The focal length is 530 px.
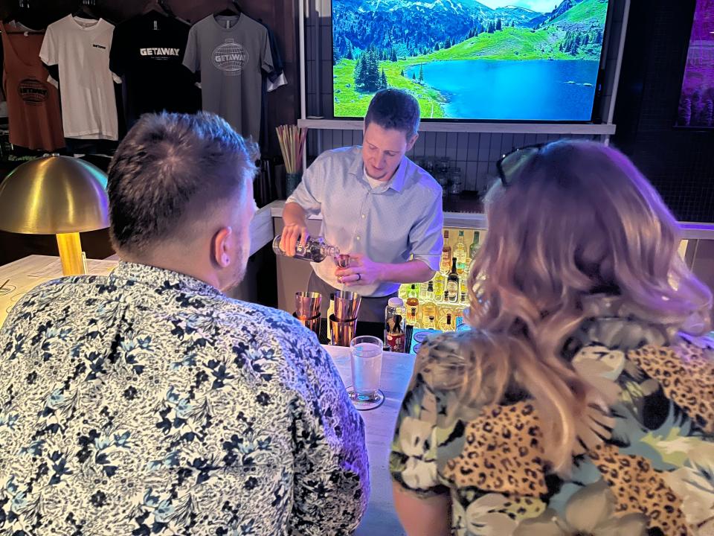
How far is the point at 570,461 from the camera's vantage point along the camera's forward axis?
73 cm

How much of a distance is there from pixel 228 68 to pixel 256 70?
0.61ft

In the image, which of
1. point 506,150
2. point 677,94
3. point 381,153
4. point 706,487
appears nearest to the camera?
point 706,487

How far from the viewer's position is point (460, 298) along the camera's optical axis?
323cm

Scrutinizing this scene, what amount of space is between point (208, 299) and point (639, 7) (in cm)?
336

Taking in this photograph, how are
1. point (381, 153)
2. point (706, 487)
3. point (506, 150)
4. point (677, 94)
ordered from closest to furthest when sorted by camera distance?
point (706, 487) → point (381, 153) → point (677, 94) → point (506, 150)

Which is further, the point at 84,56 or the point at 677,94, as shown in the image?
the point at 84,56

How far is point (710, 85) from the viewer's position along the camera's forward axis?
120 inches

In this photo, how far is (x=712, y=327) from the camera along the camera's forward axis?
2.75ft

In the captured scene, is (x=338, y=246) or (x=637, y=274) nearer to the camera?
(x=637, y=274)

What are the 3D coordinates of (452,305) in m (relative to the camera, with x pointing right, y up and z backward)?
(0.58, -0.23, -3.23)

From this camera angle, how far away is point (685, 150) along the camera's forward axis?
10.3 ft

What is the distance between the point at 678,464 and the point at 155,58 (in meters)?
3.80

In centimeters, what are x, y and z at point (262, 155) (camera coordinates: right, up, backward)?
(-68, 81, -380)

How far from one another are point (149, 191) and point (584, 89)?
3.14 meters

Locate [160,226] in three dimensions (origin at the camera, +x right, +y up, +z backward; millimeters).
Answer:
(-331, 69, -890)

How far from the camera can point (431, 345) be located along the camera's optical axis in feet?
2.71

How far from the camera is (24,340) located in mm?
864

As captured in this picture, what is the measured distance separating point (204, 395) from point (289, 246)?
51.6 inches

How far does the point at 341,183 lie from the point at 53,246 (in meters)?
3.47

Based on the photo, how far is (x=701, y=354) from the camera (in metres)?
0.75

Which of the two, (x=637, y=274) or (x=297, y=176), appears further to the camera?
(x=297, y=176)

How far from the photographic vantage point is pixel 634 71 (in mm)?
3180
